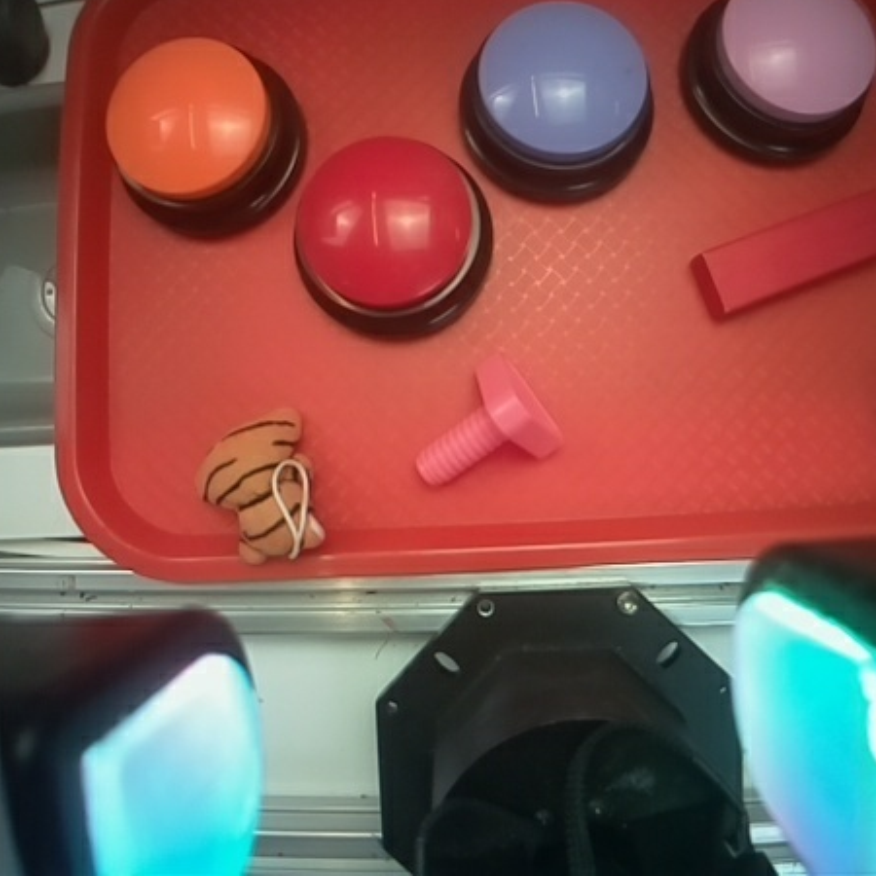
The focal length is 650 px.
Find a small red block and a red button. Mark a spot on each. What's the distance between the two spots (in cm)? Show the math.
Small red block: pixel (795, 255), depth ≈ 28.0 cm
Red button: pixel (390, 226), depth ≈ 25.8 cm
Difference across the image ≈ 17.5 cm
Depth difference = 28.0 - 25.8 = 2.2 cm
Distance = √(difference across the image² + depth difference²) = √(17.5² + 2.2²) = 17.6 cm
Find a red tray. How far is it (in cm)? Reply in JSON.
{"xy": [495, 546], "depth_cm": 28.0}
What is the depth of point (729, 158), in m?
0.296
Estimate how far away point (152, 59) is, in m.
0.266
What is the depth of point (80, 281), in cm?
28.3
